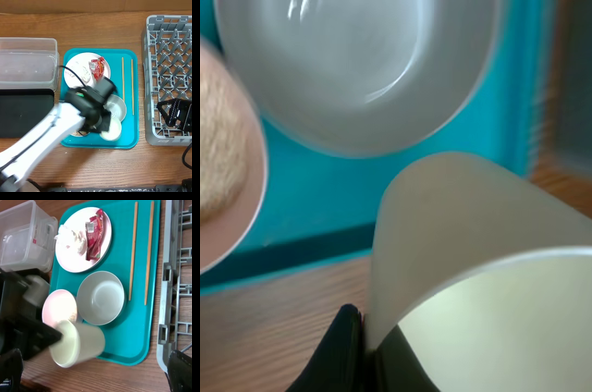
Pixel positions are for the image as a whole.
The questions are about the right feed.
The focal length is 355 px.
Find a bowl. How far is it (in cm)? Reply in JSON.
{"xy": [355, 65], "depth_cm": 18.3}
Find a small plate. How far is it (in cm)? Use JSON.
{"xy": [247, 187], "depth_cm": 16.9}
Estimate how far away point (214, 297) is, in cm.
22.3
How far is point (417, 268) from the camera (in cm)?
7.9
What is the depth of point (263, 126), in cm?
18.9
